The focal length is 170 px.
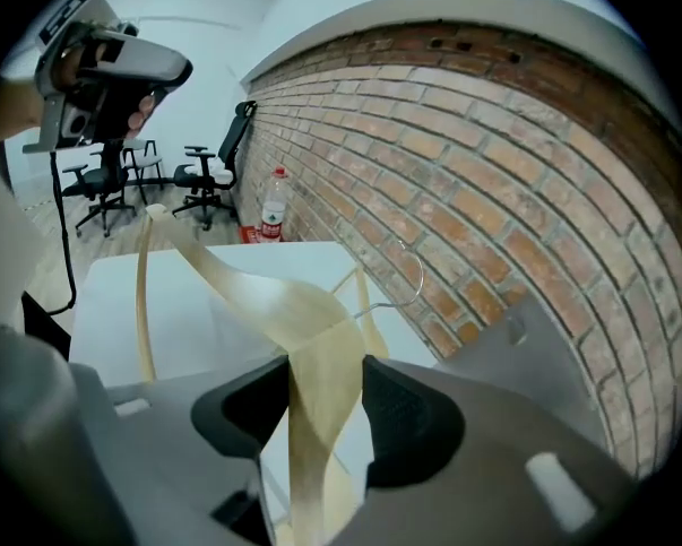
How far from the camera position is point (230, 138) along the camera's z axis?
111.2 cm

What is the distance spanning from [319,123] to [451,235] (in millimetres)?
614

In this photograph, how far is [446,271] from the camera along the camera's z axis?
12.64 inches

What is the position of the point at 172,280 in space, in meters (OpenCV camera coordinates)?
(-0.287, 0.014, 0.215)

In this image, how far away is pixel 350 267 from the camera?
0.459m

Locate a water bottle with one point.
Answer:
[273,201]

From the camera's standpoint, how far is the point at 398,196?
14.67 inches

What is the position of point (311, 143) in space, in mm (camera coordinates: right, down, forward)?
(-109, -513, 570)

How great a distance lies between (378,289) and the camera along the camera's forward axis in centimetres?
44.0

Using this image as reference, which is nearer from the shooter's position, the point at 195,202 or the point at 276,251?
the point at 276,251

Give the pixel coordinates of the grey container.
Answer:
[515,339]

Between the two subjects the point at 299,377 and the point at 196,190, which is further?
the point at 196,190

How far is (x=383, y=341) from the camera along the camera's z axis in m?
0.321

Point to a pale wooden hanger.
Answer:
[242, 287]

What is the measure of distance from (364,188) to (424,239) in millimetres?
215

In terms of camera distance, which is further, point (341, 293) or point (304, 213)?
point (304, 213)

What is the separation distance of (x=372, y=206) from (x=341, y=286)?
0.737 ft

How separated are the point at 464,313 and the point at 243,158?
6.334ft

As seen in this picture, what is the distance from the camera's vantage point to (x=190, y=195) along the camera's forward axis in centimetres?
147.1

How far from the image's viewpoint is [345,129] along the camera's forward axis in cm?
44.4
